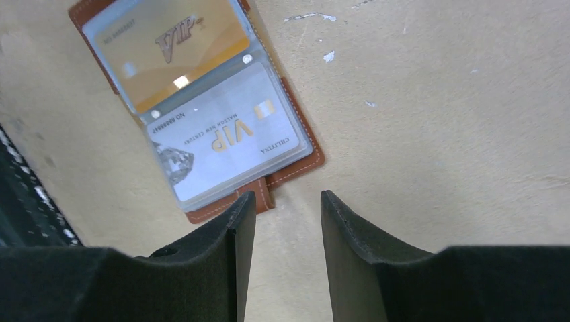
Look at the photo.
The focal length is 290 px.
Estimate how far from the lens point (493,23) is.
a: 34 centimeters b: 16 centimeters c: 74 centimeters d: 7 centimeters
b
Given point (542,206) and point (127,192), return the one farther from the camera.
a: point (127,192) b: point (542,206)
a
Point (330,249) — depth?
a: 2 centimeters b: 3 centimeters c: 6 centimeters d: 11 centimeters
d
Measure how much further back point (262,289) is relative to point (346,151).
a: 6 centimeters b: 30 centimeters c: 14 centimeters d: 3 centimeters
d
In three-dimensional space, how far apart are point (542,206) and point (330,249)?
a: 8 centimeters b: 3 centimeters c: 5 centimeters d: 14 centimeters
d
